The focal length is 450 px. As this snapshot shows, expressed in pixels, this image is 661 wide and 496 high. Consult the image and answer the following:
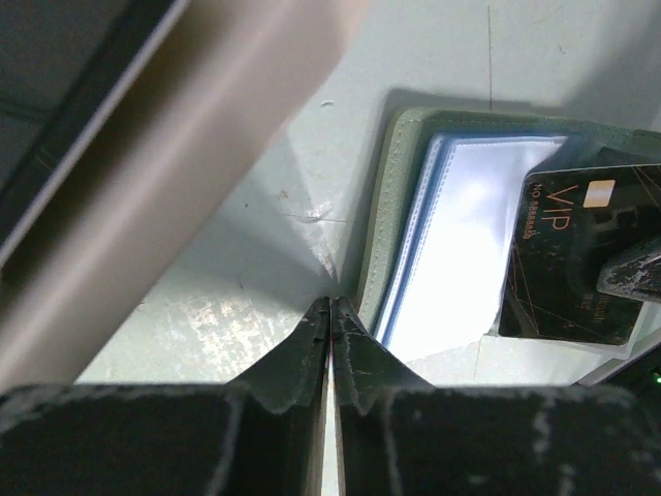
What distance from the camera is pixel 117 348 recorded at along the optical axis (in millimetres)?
122

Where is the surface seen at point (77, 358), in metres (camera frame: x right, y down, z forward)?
(-0.066, 0.029, 0.116)

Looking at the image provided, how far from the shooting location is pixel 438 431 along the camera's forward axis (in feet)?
0.105

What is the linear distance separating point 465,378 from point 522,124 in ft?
0.470

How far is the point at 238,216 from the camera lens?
11.6 cm

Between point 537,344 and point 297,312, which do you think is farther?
point 537,344

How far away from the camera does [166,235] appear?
0.108 meters

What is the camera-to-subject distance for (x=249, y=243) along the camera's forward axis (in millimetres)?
122

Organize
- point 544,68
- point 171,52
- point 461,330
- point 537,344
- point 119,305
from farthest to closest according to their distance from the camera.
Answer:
point 537,344 > point 461,330 > point 544,68 > point 119,305 > point 171,52

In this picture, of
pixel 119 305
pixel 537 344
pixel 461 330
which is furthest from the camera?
pixel 537 344

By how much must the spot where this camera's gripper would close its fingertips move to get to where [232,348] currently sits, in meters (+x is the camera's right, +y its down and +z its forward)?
(-0.030, 0.013, -0.006)

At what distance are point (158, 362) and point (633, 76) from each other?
0.188 meters

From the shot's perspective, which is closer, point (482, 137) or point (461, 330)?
point (482, 137)

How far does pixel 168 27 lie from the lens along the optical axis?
0.275 ft

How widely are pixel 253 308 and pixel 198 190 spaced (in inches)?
1.80

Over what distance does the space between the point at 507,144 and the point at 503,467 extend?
124mm

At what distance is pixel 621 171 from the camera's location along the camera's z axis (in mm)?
150

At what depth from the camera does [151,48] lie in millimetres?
83

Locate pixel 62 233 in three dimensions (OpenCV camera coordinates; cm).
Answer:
(-5.8, -0.3, 9.6)

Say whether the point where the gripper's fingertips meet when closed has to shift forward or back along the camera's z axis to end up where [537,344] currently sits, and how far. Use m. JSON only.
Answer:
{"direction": "forward", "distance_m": 0.104}

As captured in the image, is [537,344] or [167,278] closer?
[167,278]

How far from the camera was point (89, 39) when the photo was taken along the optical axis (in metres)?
0.080

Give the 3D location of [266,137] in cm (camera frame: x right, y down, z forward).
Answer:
(-1.5, -2.6, 10.6)

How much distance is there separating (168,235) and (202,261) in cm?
1.4

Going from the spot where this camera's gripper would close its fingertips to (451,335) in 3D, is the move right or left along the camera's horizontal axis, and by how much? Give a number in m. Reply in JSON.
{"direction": "right", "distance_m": 0.052}

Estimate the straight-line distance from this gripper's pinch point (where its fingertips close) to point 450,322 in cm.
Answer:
5.9

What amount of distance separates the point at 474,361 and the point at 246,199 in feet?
0.538
